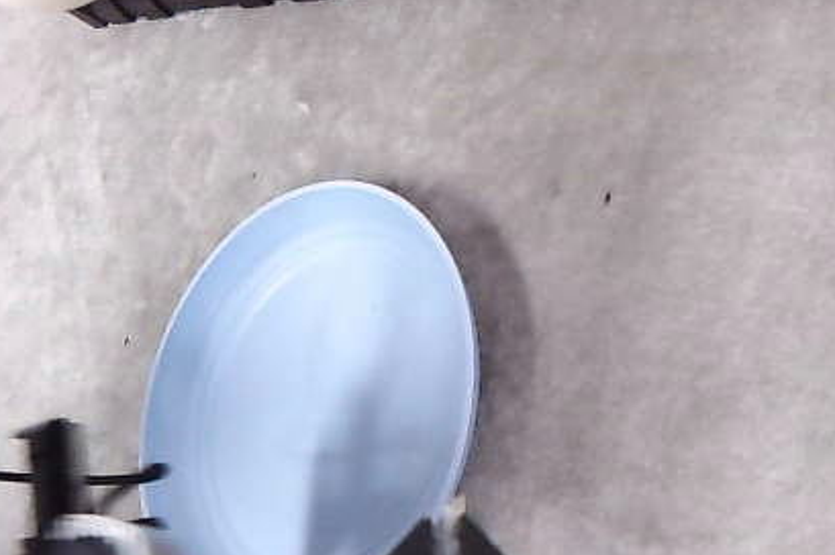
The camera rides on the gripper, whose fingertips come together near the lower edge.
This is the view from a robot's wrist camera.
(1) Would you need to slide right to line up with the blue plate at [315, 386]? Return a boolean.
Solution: false
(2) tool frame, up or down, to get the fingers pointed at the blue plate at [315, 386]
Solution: down
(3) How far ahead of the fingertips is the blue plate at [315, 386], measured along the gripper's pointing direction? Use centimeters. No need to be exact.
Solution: 28
